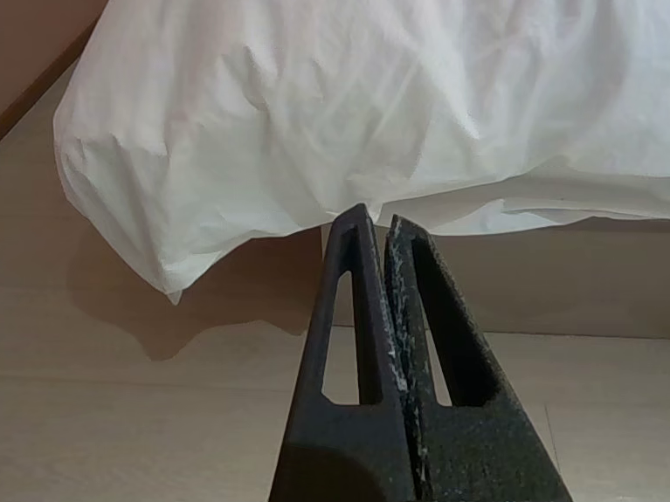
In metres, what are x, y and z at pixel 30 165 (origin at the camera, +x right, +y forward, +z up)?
(-0.703, 1.316, 0.197)

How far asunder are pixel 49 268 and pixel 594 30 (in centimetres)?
97.8

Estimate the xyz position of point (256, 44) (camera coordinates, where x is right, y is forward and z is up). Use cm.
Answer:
(-7.1, 51.4, 18.5)

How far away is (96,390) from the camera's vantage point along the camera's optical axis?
33.97 inches

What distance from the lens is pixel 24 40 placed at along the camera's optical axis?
1.48 metres

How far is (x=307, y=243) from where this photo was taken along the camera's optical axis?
1.08 m

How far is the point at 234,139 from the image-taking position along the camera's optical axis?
1.807ft

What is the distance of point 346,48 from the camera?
19.77 inches

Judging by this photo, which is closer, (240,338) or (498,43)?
(498,43)

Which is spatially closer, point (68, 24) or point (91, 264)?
point (91, 264)

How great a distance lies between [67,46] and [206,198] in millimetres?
1366

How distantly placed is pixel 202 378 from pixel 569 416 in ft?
1.80

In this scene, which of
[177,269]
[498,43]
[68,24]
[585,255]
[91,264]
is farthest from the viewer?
[68,24]

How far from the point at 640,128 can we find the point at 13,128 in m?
1.45

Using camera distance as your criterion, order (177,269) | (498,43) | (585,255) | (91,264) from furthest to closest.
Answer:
1. (91,264)
2. (585,255)
3. (177,269)
4. (498,43)

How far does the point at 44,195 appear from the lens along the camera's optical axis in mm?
1230

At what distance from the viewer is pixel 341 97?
0.51 meters

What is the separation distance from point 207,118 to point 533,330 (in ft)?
2.08

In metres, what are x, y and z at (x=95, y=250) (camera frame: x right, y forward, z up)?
(-0.461, 1.097, 0.001)

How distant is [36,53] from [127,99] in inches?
47.23

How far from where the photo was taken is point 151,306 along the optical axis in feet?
3.24

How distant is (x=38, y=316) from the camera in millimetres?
977

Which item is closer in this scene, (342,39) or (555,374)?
(342,39)
